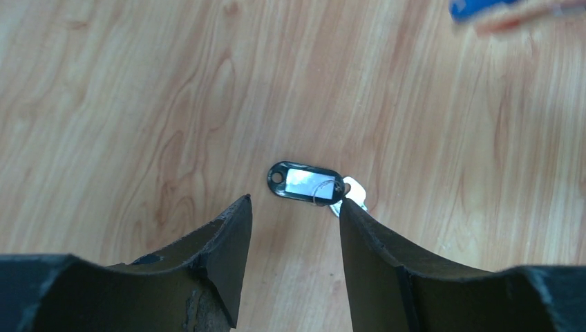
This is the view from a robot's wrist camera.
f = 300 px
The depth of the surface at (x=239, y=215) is 0.117 metres.
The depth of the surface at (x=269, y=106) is 0.182 metres.
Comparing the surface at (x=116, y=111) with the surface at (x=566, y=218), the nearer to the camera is the surface at (x=116, y=111).
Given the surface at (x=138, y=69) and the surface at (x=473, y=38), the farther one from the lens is the surface at (x=473, y=38).
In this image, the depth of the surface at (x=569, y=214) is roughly 0.232 metres.
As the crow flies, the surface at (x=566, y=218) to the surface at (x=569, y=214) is 0.004 metres.
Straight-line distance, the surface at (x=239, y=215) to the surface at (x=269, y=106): 0.087 metres.
